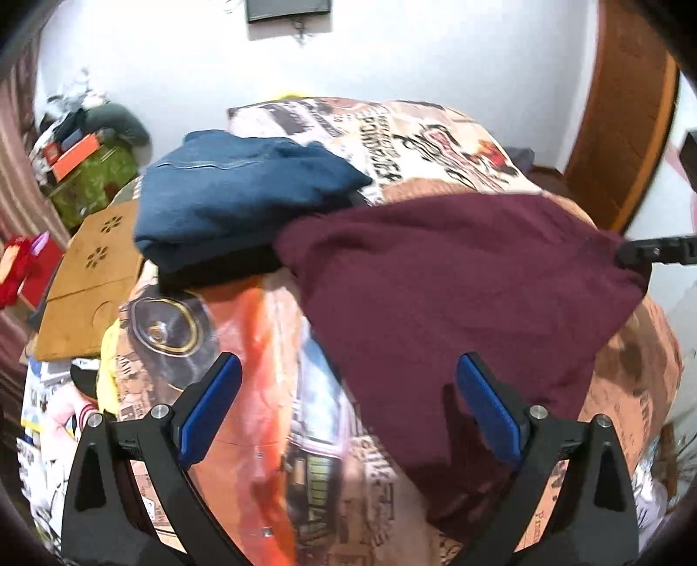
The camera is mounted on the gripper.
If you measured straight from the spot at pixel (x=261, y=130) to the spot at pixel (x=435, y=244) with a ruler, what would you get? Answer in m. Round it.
0.50 m.
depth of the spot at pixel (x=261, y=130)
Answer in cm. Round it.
50 cm.
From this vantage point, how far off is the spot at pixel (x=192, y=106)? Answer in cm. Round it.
104 cm.
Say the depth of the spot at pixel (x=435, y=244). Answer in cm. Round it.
21 cm.
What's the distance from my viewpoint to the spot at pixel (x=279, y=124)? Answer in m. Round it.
0.53 m.
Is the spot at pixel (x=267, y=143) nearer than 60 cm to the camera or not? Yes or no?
Yes.
